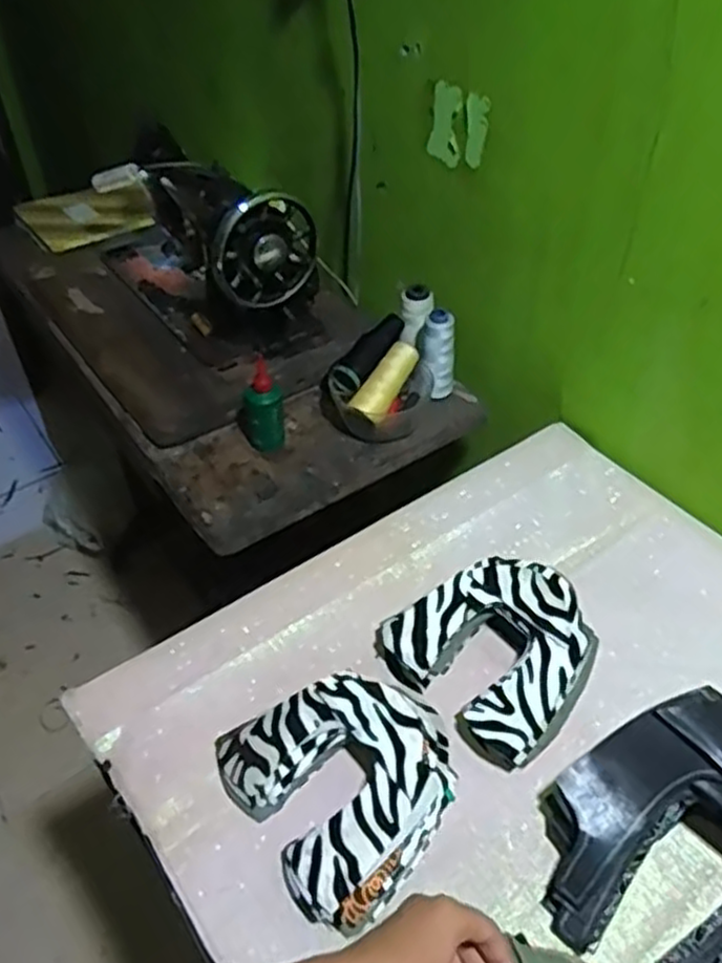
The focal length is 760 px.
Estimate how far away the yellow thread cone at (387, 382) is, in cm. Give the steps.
Edges: (416, 348), (363, 415)
Actual size ~ 10.3 cm
Size in the image = sqrt((416 - 363)**2 + (415 - 348)**2) = 85 px
Distance from the camera = focal length * actual size / size in the image = 760 * 10.3 / 85 = 92.1 cm
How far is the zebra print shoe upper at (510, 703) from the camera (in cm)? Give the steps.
Edges: (388, 618), (539, 753)
Actual size ~ 17.7 cm
Size in the image = sqrt((539 - 388)**2 + (753 - 618)**2) = 203 px
Distance from the camera = focal length * actual size / size in the image = 760 * 17.7 / 203 = 66.3 cm
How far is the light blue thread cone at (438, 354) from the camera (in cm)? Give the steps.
Edges: (437, 308), (436, 400)
Actual size ~ 11.3 cm
Size in the image = sqrt((437 - 436)**2 + (400 - 308)**2) = 92 px
Distance from the camera = focal length * actual size / size in the image = 760 * 11.3 / 92 = 93.3 cm
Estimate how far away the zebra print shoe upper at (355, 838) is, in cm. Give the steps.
Edges: (249, 720), (373, 923)
Actual size ~ 18.5 cm
Size in the image = sqrt((373 - 249)**2 + (923 - 720)**2) = 238 px
Distance from the camera = focal length * actual size / size in the image = 760 * 18.5 / 238 = 59.1 cm
